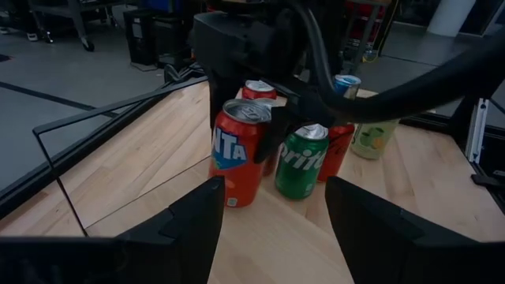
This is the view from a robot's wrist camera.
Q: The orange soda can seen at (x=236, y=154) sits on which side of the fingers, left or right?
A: left
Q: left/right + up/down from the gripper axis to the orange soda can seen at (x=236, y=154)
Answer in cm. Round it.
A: left by 3 cm, down by 5 cm
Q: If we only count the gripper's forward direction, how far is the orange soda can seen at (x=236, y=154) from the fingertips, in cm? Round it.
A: 16 cm
